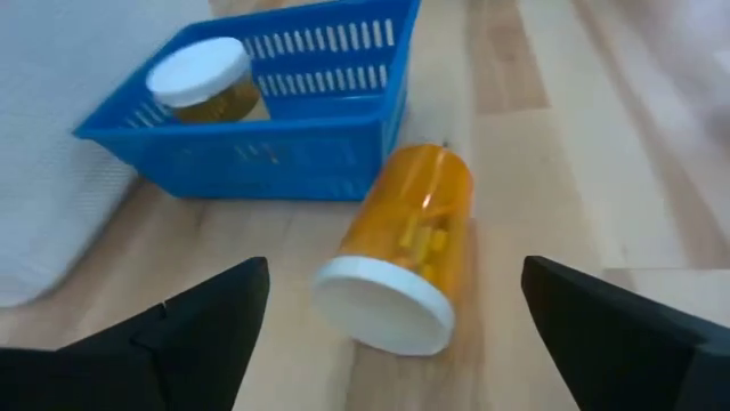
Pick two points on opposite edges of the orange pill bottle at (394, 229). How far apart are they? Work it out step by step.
Physical size ≈ 7.7 cm
Edge pixels: (377, 347), (407, 147)
Size in pixels = √((407 - 377)² + (347 - 147)²) = 202 px
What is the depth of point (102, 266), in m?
0.19
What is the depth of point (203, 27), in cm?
23.2
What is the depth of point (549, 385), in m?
0.12
